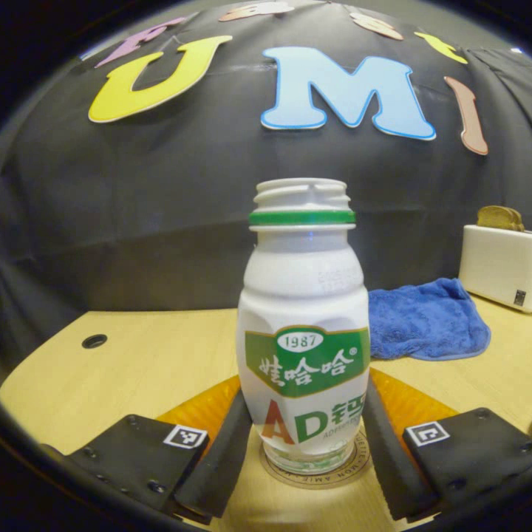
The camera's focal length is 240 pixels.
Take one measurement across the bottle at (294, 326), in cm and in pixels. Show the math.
Physical size ~ 5.0 cm
Opposite edges: (236, 326), (368, 326)
Size in pixels = 368 - 236 = 132 px
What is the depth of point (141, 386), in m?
0.204
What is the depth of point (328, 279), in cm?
7.9
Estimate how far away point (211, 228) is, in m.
0.387
